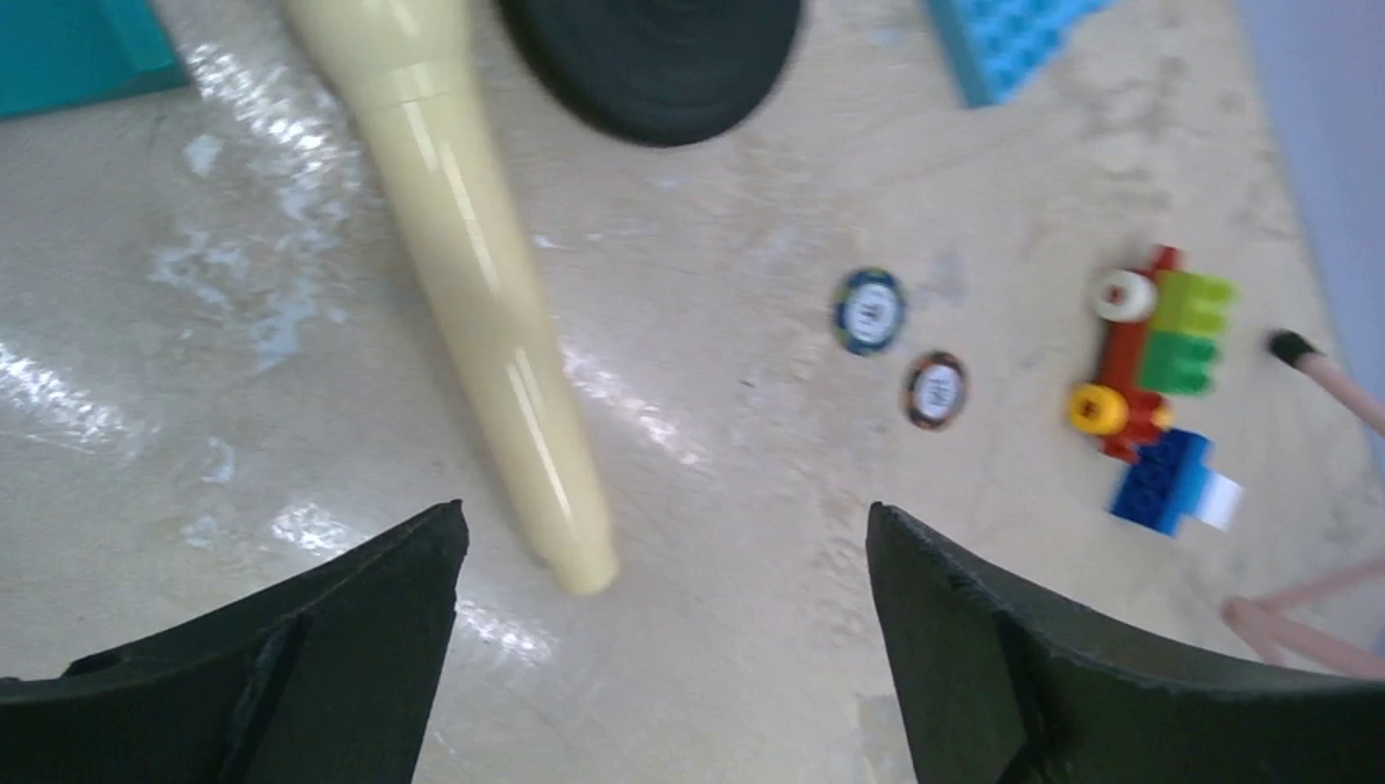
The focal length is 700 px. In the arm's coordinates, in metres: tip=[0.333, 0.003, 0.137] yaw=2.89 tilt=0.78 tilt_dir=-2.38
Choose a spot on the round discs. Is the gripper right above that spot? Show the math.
Round discs: at (869, 309)
Where the gripper would land: (542, 420)
Gap right in the image ≈ 0.157 m
Gap up in the image ≈ 0.030 m
Image right, in the arm's axes = (cos(yaw), sin(yaw)) = (cos(2.89), sin(2.89)) = (-0.969, 0.249)
Image up, in the arm's axes = (-sin(yaw), cos(yaw)) = (-0.249, -0.969)
Move = gap right × image right + gap up × image up = 0.157 × (-0.969, 0.249) + 0.030 × (-0.249, -0.969) = (-0.160, 0.010) m
New position = tip + move = (0.333, 0.003) + (-0.160, 0.010) = (0.173, 0.013) m
Length of the move = √((-0.160)² + 0.010²) = 0.160 m
Lined up (within 0.02 m)? 0.160 ≥ 0.02, so no
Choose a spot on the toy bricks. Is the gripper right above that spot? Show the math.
Toy bricks: at (1152, 384)
Where the gripper would land: (542, 420)
Gap right in the image ≈ 0.327 m
Gap up in the image ≈ -0.012 m, after correcting for the viewing angle (in raw pixels, the point is above the landing spot)
Image right, in the arm's axes = (cos(yaw), sin(yaw)) = (cos(2.89), sin(2.89)) = (-0.969, 0.249)
Image up, in the arm's axes = (-sin(yaw), cos(yaw)) = (-0.249, -0.969)
Move = gap right × image right + gap up × image up = 0.327 × (-0.969, 0.249) + (-0.012) × (-0.249, -0.969) = (-0.314, 0.093) m
New position = tip + move = (0.333, 0.003) + (-0.314, 0.093) = (0.019, 0.096) m
Length of the move = √((-0.314)² + 0.093²) = 0.327 m
Lined up (within 0.02 m)? 0.327 ≥ 0.02, so no
